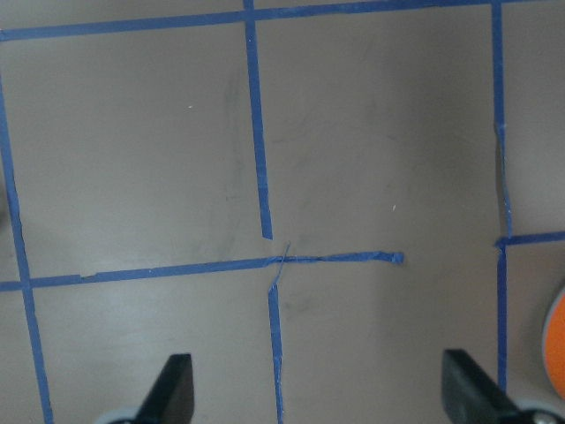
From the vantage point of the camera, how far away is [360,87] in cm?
39.1

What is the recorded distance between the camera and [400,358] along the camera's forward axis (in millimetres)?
426

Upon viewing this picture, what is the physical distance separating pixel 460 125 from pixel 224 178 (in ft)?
0.770

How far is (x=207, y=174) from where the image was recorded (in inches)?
15.60

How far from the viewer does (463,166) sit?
1.322ft

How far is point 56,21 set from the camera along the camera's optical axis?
14.76 inches

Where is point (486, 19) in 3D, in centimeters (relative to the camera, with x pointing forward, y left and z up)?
(38.6, -19.2, 18.3)

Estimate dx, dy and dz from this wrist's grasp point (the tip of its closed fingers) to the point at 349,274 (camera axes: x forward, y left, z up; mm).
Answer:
(252, -54, -4)

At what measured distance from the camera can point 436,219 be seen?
0.409 meters

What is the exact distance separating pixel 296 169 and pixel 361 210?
77mm

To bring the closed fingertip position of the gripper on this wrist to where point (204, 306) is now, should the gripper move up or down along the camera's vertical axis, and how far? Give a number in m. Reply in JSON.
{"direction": "down", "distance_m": 0.036}

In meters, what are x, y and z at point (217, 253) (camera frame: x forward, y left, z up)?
(0.406, 0.065, -0.039)

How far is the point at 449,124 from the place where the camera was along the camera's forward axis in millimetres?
398

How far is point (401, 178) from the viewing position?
1.321 feet

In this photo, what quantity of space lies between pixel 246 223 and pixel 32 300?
0.227m

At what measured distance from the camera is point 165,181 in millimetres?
396

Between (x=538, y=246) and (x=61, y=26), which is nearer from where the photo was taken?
(x=61, y=26)

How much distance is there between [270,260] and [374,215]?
0.369ft

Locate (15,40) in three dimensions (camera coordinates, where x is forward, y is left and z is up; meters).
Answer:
(0.376, 0.248, 0.160)

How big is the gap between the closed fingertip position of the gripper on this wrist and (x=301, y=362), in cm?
27.9

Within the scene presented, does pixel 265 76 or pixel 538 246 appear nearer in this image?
pixel 265 76

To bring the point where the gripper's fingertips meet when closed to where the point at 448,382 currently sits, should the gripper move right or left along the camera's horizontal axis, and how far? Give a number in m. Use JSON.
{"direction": "right", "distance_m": 0.044}

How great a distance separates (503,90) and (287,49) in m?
0.212

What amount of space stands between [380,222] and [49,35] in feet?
1.173
